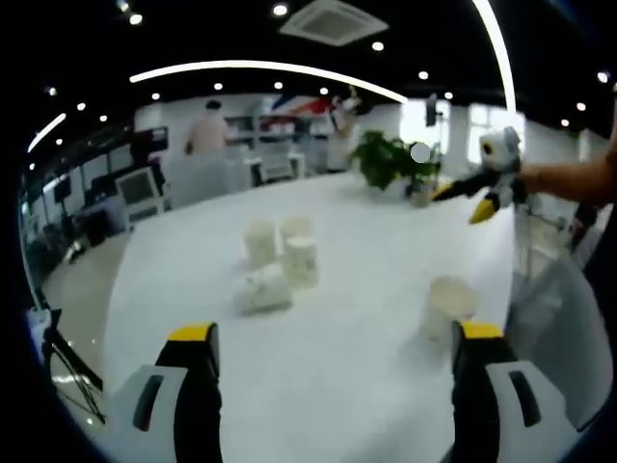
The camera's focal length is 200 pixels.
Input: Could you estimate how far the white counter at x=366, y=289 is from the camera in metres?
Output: 0.360 m
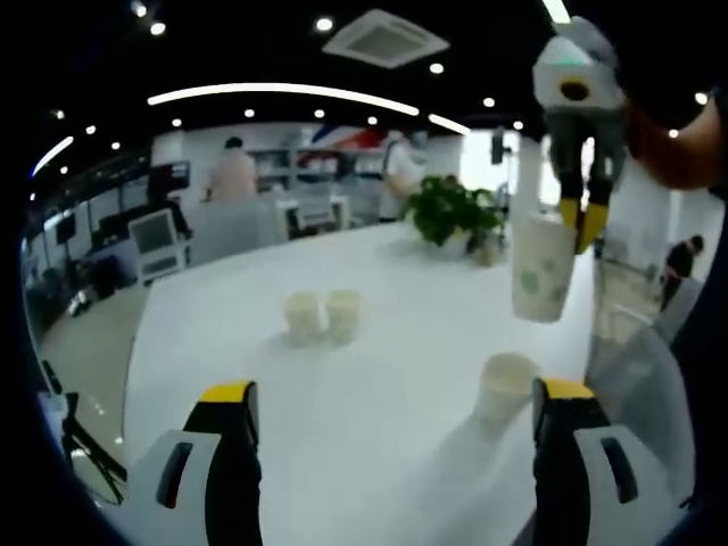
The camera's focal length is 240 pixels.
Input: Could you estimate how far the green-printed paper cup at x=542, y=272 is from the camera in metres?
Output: 0.172 m
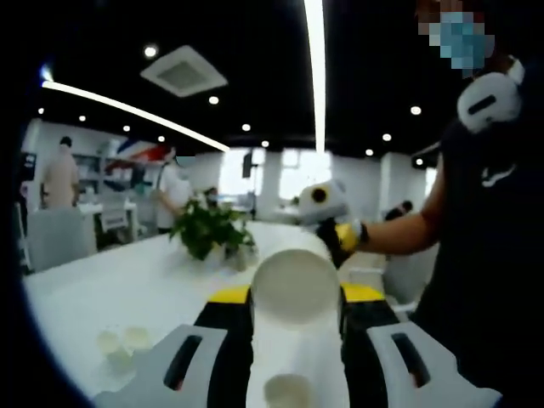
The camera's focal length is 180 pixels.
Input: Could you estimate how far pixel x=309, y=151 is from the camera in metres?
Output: 5.573 m
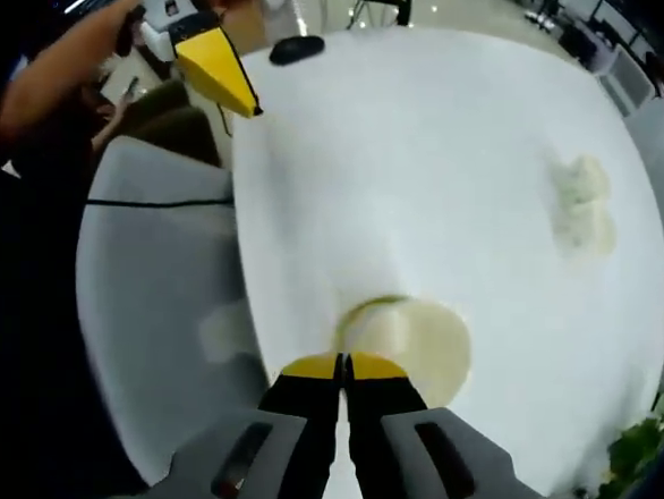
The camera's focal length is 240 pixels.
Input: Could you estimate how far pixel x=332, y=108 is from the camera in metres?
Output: 0.285 m
